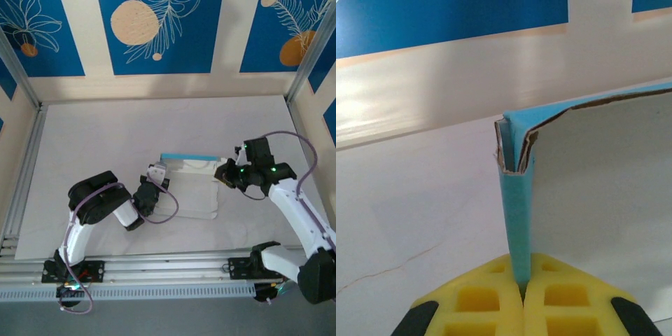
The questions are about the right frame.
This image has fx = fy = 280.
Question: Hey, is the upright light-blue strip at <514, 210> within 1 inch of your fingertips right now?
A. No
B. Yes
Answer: A

